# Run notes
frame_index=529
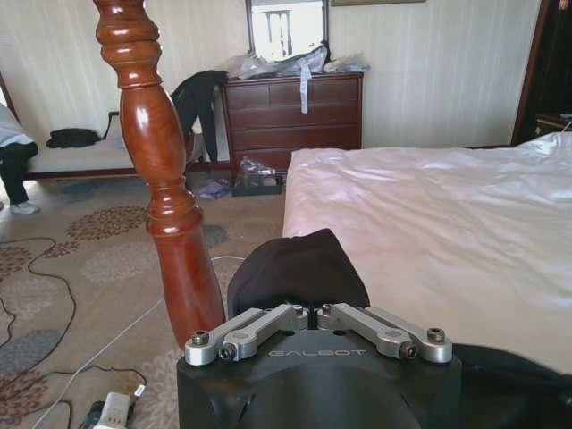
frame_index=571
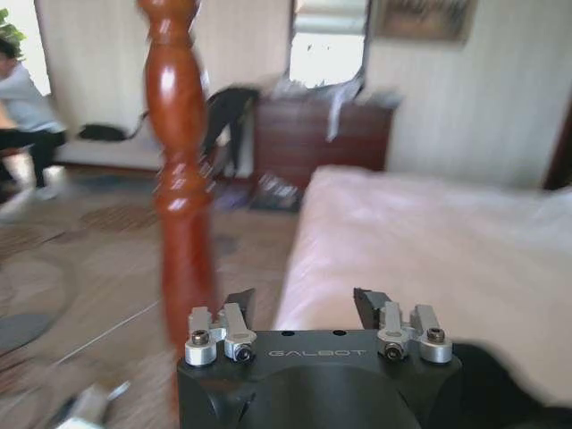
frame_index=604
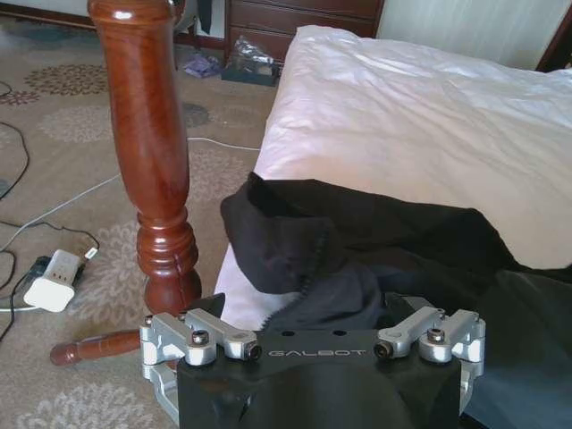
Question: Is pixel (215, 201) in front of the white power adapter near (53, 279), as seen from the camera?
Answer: no

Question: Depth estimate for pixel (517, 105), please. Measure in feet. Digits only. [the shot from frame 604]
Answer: 3.2

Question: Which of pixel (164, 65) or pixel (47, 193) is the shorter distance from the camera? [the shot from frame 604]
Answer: pixel (164, 65)

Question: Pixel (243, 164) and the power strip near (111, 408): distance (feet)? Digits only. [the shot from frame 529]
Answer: 7.5

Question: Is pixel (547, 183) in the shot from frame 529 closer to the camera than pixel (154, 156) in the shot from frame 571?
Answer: yes

